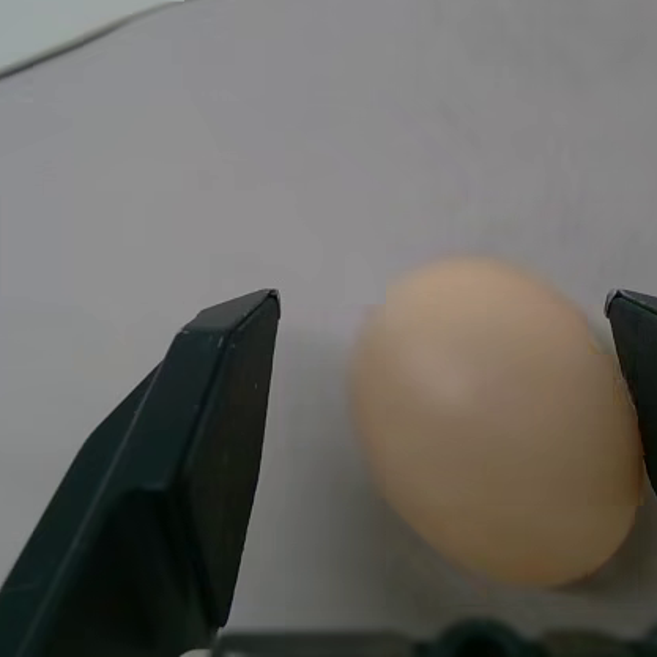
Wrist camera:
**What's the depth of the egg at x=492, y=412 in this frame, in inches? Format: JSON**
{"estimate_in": 3.1}

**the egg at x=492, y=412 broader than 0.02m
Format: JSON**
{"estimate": true}

